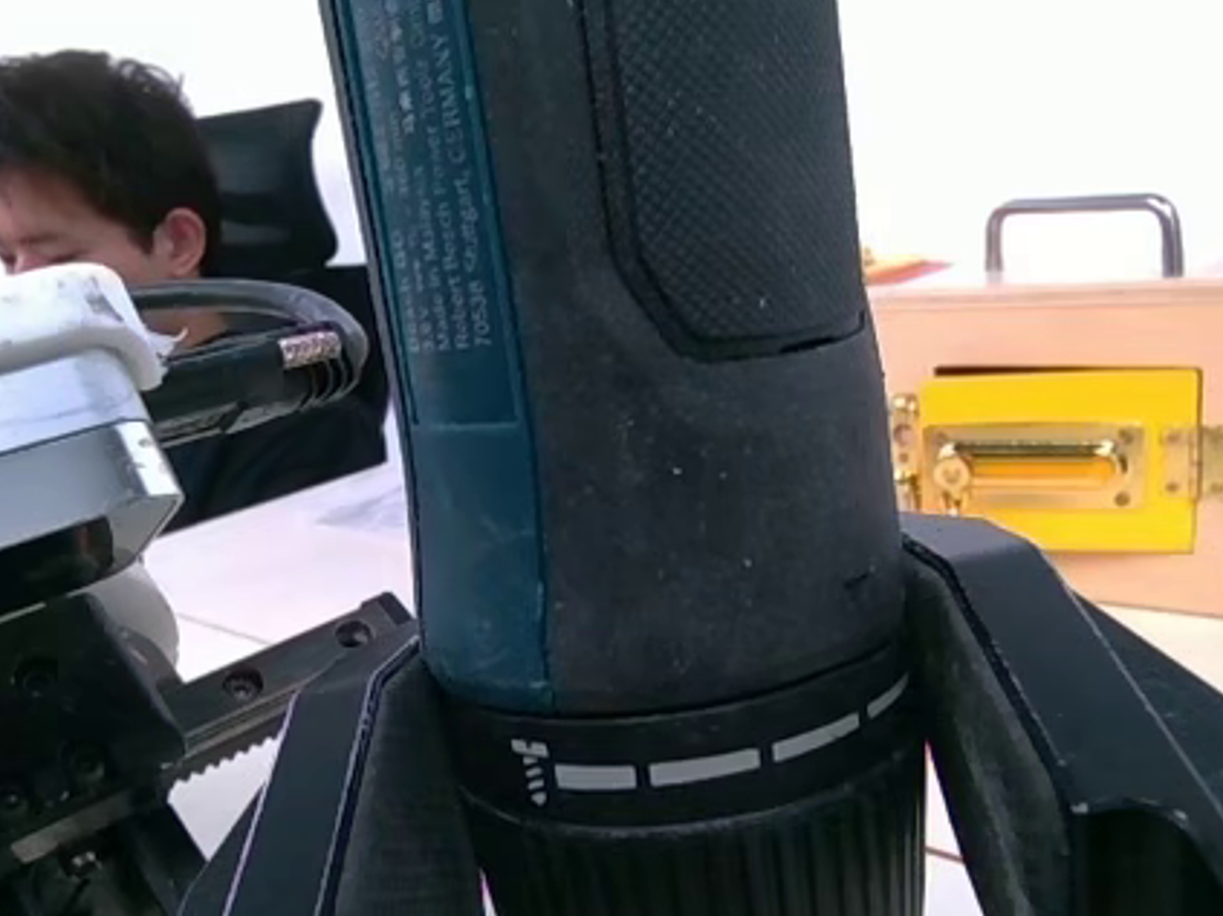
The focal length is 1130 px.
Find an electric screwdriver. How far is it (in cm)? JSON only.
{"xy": [588, 56], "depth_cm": 6.7}
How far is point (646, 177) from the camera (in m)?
0.069
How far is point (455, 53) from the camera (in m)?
0.068
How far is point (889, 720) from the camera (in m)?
0.082
